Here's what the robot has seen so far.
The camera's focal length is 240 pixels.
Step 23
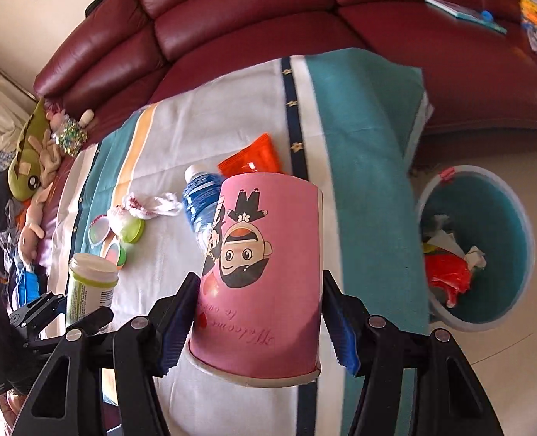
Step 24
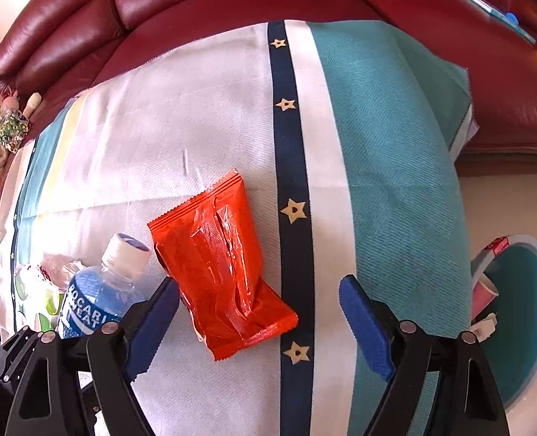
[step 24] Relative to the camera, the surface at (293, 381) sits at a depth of 0.124 m.
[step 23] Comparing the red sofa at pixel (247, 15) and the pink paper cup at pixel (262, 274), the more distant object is the red sofa.
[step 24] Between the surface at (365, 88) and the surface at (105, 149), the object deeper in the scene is the surface at (105, 149).
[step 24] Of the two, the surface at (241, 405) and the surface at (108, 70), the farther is the surface at (108, 70).
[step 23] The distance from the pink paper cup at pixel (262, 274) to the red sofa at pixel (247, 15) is 0.914 m.
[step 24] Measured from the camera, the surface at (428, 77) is 0.211 m away.
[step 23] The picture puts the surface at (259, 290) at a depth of 0.088 m.
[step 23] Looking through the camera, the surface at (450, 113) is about 0.353 m away.
